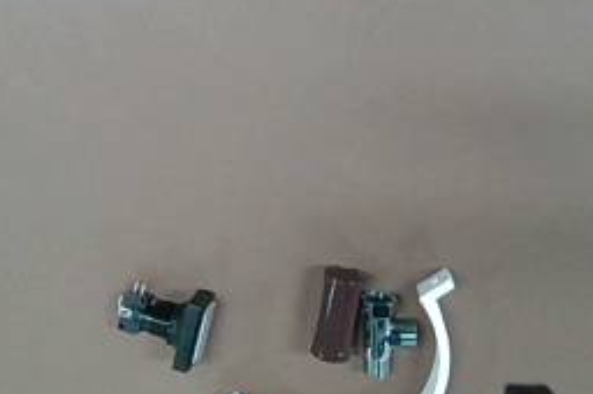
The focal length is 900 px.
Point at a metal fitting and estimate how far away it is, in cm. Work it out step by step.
Pixel: (381, 337)
Edges: (390, 293), (390, 365)
Span in pixels = 365 - 293 = 72 px
Physical span ~ 5.0 cm
Depth = focal length * physical span / span in pixels = 900 * 5.0 / 72 = 62.5 cm
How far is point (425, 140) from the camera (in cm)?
62.6
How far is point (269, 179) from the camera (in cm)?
62.9
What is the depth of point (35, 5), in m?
0.610
